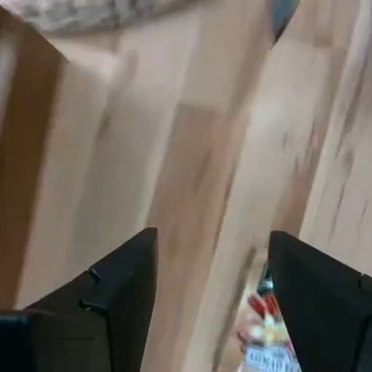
more remote of the surface at 135,317 and the sachet at 265,333:
the sachet at 265,333
depth to the surface at 186,55:
19.8 cm
the surface at 165,312 distance to camera:
19.6 cm
range to the surface at 122,71:
20.2 cm
